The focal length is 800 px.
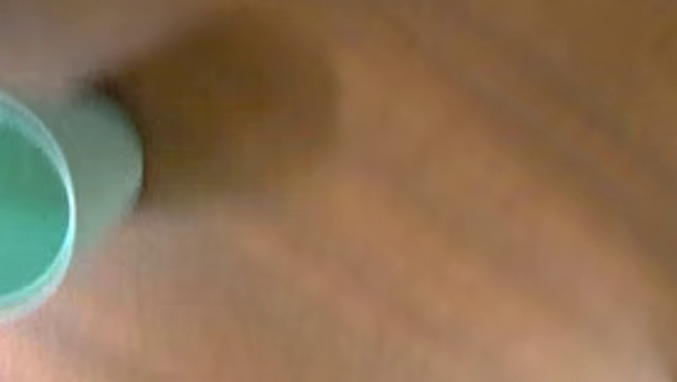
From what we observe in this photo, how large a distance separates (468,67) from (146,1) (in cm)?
13.9

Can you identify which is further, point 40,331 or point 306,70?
point 40,331

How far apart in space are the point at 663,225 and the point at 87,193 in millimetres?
235

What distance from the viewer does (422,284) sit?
14.28 inches

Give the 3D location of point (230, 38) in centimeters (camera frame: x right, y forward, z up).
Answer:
(-4.4, 35.3, 6.5)

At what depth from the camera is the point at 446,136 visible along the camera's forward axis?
34.5 cm

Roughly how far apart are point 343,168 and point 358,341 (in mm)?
82

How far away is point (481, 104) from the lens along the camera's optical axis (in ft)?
1.11

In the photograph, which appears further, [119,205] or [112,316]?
[112,316]

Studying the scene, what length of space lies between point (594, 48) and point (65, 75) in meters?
0.23

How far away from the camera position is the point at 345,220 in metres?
0.36

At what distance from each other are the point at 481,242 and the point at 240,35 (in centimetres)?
13.7

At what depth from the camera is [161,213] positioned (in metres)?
0.38

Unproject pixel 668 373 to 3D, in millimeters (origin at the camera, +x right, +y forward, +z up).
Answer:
(153, 351, -85)

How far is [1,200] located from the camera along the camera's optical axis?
0.36 m

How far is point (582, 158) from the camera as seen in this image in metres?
0.34

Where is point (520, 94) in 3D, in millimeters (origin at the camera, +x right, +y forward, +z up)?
(78, 336, 41)

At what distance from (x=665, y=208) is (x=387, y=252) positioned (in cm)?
12.6

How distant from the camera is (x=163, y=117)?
14.42 inches

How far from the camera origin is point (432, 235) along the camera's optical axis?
0.36 metres
